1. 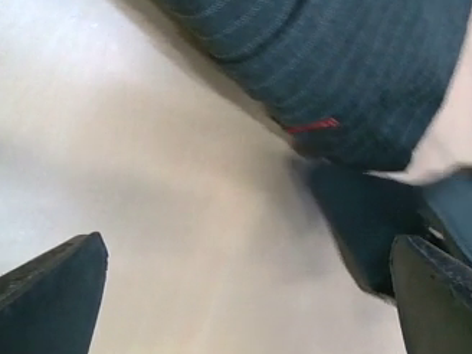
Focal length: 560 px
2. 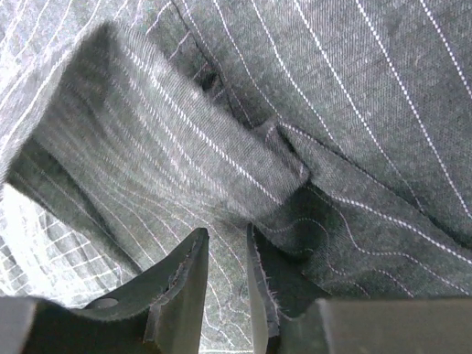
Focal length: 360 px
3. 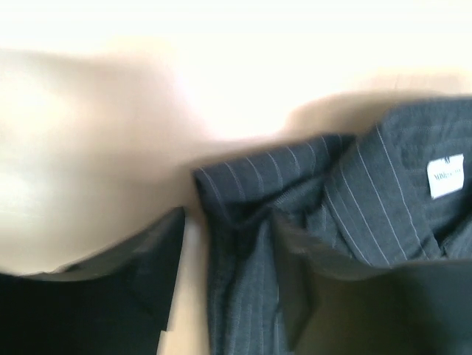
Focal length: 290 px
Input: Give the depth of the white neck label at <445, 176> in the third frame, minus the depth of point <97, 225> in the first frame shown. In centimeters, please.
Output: -3.8cm
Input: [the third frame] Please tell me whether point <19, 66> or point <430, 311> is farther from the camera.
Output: point <19, 66>
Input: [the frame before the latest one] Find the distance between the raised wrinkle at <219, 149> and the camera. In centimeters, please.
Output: 11.3cm
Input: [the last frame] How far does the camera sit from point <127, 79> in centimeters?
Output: 11.8cm
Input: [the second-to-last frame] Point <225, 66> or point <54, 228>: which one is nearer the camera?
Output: point <225, 66>
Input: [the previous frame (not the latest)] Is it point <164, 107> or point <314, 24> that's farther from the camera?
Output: point <164, 107>
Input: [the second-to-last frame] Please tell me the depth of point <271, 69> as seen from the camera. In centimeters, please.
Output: 10.1cm
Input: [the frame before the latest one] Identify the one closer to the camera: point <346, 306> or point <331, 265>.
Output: point <346, 306>
